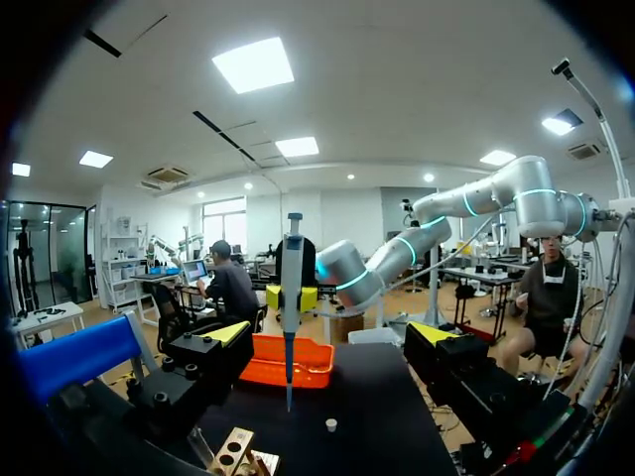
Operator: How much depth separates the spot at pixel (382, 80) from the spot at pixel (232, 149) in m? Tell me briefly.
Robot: About 1.27m.
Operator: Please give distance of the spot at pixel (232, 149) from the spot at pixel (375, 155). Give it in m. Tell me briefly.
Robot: About 2.44m, straight-line.
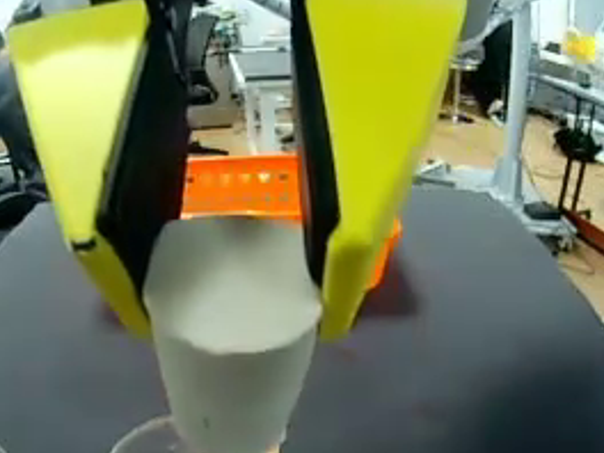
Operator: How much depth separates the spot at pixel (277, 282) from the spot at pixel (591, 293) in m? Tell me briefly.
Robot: About 1.77m.
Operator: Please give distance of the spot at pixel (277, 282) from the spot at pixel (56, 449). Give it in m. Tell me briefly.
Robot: About 0.30m, straight-line.
